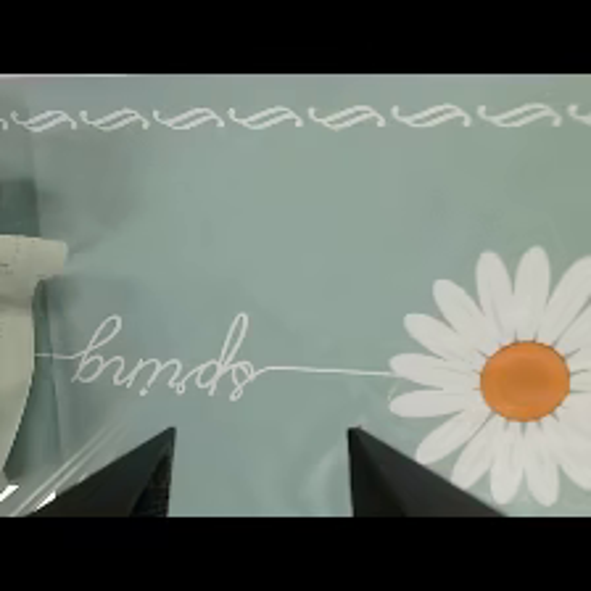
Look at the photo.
Depth-wise, how much farther is the point at (278, 373) than the point at (460, 138)? Use inches. Number only.
Answer: 1.6
Depth to the point at (499, 333), please. Use inches. Number only.
Answer: 10.6
Tell me if the point at (515, 270) is nearer to the camera than 5 inches.
Answer: No.
Along the viewing direction, how far away is the point at (534, 415)? Use inches. Number only.
Answer: 10.8
